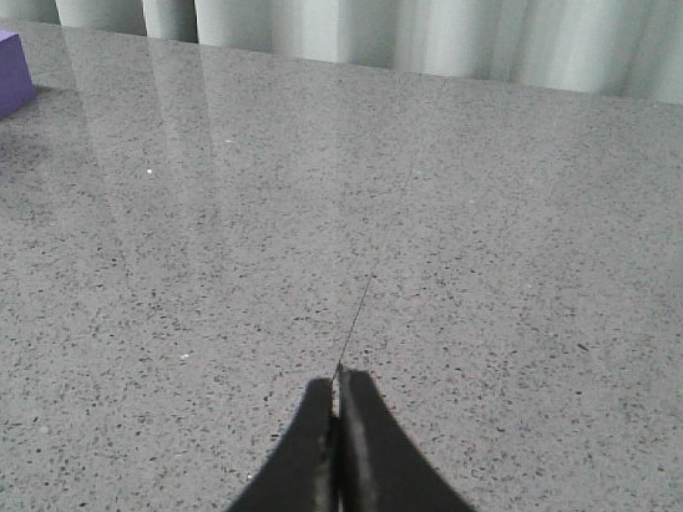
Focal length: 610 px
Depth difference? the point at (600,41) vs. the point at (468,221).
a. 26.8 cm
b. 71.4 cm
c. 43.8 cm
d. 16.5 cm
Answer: d
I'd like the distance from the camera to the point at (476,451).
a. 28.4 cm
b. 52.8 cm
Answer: a
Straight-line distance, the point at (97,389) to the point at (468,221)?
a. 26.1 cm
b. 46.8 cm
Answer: a
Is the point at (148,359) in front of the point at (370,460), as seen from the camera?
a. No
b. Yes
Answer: a
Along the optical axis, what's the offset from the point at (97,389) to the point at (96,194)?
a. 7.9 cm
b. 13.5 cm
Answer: b
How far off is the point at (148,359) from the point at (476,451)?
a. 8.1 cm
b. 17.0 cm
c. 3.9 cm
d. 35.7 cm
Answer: b
